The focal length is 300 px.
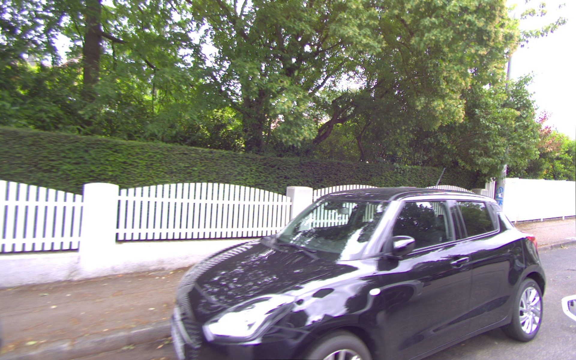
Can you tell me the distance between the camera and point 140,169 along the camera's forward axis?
506 centimetres

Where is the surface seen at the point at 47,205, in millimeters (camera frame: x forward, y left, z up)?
(4104, 3377, -313)

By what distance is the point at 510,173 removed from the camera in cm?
1140

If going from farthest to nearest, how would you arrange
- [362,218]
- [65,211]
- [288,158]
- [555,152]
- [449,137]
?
[555,152] > [449,137] > [288,158] > [65,211] > [362,218]

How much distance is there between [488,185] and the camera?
994cm

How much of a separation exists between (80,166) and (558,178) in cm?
1720

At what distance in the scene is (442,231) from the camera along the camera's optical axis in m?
2.81

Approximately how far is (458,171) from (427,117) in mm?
4395

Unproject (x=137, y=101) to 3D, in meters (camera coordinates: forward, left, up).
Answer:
(6.96, 3.60, 1.82)

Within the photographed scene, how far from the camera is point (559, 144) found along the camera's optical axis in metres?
12.6

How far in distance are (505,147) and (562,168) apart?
6451 millimetres

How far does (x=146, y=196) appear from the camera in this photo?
16.6ft

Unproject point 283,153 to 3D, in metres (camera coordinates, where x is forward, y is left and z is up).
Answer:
(7.95, 0.18, 0.73)

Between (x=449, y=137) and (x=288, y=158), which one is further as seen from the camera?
(x=449, y=137)

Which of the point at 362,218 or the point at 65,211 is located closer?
the point at 362,218

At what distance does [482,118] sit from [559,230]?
4775 millimetres

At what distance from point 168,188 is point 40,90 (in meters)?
3.37

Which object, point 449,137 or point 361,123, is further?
point 449,137

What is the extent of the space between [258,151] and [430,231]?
571cm

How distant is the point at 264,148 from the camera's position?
766 centimetres

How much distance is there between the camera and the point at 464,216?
132 inches

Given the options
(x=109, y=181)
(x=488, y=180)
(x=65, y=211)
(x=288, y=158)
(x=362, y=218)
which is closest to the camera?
(x=362, y=218)

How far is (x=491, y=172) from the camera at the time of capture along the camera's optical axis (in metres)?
9.14
